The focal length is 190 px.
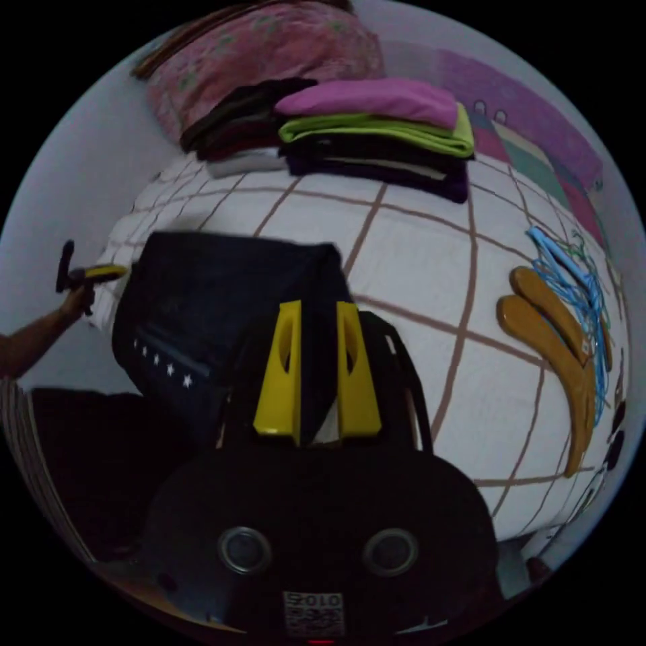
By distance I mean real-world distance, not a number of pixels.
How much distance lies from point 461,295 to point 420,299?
93 mm

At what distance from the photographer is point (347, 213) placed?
401 millimetres

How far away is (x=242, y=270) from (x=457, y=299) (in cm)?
46.7

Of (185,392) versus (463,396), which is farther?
(185,392)

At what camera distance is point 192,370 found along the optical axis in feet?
1.21

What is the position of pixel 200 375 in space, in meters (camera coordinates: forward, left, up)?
(0.363, 0.270, -0.100)

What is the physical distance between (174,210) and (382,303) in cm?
93.1

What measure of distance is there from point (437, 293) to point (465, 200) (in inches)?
13.20

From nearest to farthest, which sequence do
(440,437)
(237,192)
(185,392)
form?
1. (440,437)
2. (185,392)
3. (237,192)

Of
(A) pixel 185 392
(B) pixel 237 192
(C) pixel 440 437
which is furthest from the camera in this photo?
(B) pixel 237 192

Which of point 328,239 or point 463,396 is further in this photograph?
point 328,239

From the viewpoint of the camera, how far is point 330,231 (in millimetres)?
393

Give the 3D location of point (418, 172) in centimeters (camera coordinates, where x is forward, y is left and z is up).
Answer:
(33.9, -24.8, 40.2)

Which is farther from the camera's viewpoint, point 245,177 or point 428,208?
point 245,177

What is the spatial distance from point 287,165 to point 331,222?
0.28 metres

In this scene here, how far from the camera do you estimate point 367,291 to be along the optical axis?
1.131 ft

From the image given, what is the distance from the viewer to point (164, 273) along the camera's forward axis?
453 mm

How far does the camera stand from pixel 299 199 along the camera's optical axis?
0.44 m

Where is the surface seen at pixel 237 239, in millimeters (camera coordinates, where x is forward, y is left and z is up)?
(430, 218, 236)

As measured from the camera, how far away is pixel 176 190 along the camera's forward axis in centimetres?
65.0

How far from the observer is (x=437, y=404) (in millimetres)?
278

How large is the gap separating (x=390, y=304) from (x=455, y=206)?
376 millimetres

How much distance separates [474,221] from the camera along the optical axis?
34.7 centimetres
